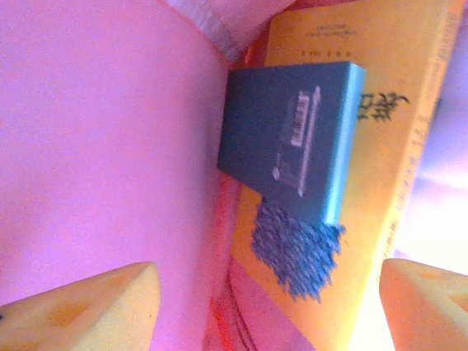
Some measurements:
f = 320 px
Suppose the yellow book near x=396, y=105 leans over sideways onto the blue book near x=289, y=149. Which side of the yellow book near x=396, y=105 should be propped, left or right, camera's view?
left
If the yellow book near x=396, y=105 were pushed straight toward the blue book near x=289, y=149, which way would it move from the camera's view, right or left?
left
